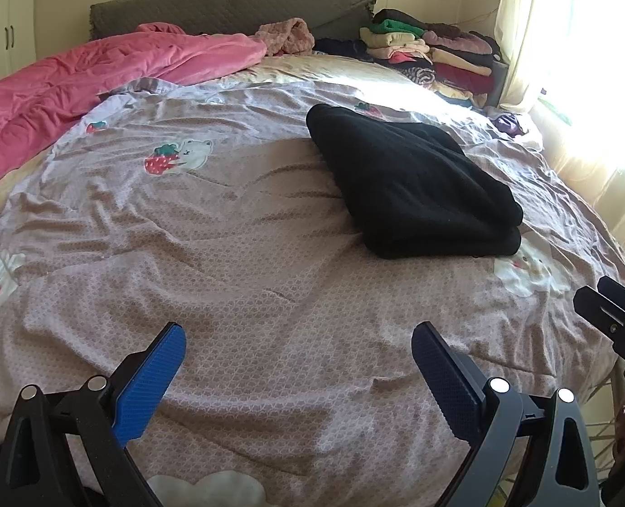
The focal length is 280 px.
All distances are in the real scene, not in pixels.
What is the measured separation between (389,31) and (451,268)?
6.219 feet

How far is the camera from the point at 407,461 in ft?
0.41

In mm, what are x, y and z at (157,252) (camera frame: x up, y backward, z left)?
(1, -201, 124)

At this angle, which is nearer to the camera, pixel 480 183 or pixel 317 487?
pixel 317 487

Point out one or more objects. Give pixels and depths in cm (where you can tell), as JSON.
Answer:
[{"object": "headboard", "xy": [230, 7]}, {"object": "mauve patterned bedcover", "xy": [252, 278], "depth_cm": 19.7}, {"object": "pink quilt", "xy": [48, 97]}, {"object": "folded black garment", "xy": [415, 183], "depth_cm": 23.0}]

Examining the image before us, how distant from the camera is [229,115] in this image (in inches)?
16.49

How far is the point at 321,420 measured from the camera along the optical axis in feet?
0.45

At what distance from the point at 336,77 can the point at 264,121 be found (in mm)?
648

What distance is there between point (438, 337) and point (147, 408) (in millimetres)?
104

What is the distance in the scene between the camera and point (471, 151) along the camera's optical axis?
43.7 cm

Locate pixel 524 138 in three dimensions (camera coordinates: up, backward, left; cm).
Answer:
(67.7, -121.3, -128.8)

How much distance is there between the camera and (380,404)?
0.489 feet

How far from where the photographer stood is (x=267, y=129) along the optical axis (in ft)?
1.30

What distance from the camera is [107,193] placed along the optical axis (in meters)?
0.25

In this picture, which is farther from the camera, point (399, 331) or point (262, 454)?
point (399, 331)

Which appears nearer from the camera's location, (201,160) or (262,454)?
(262,454)

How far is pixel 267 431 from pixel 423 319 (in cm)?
13.4

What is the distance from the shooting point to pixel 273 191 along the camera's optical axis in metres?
0.28
